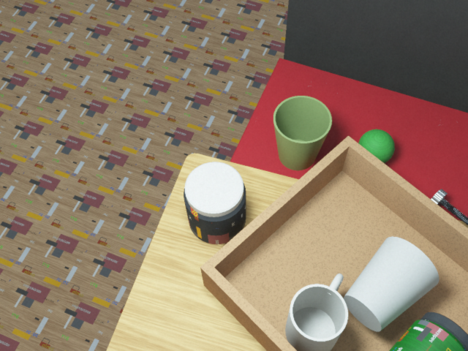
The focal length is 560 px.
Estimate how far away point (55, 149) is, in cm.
204.1
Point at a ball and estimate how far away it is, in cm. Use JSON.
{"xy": [378, 144], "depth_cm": 85.4}
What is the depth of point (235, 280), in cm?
80.2
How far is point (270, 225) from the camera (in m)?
0.80
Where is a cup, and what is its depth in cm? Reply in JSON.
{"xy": [303, 127], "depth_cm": 89.6}
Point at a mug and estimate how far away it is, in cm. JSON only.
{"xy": [316, 316], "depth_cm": 77.0}
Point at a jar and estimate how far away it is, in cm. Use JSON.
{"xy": [215, 202], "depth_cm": 75.0}
